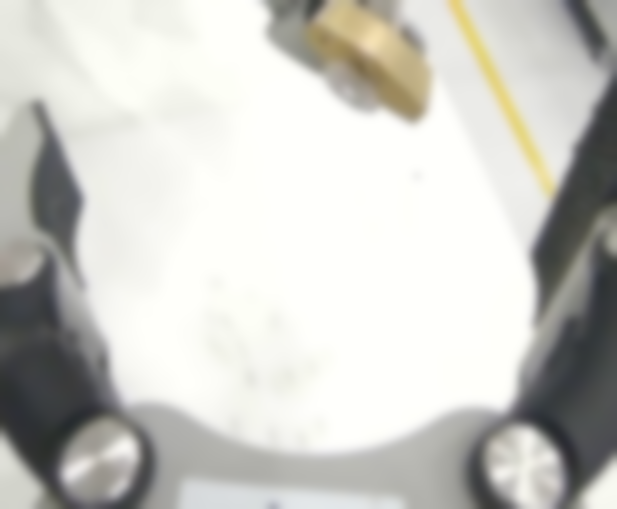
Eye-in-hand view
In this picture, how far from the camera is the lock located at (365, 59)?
about 0.173 m
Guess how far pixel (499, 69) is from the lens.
about 2.139 m
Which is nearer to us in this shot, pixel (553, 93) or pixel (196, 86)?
pixel (196, 86)
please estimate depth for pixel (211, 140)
about 0.341 m
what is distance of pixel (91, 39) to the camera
about 0.307 m
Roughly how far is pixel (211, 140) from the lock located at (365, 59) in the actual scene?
about 0.185 m
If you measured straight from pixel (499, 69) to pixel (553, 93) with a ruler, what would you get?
about 0.366 m
